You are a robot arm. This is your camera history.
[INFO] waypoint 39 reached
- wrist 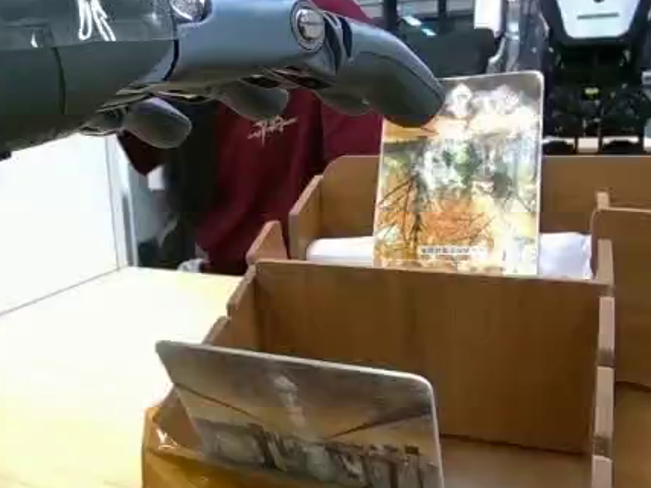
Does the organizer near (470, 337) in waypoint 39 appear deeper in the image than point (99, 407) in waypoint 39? no
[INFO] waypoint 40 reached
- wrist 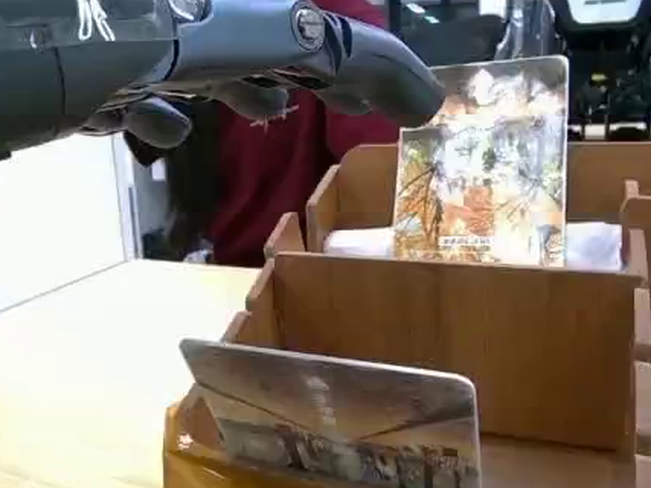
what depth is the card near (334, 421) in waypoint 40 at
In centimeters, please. 11.2 cm
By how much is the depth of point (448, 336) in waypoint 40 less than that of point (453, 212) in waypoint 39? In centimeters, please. 3.6 cm
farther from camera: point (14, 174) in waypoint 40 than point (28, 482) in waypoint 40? yes
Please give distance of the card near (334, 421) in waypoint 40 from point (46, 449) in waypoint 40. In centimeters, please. 22.6 cm
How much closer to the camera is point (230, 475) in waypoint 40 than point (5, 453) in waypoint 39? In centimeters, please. 16.0 cm
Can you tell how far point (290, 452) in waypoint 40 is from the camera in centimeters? 12.2 cm
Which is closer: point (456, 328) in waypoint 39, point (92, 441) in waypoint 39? point (456, 328) in waypoint 39
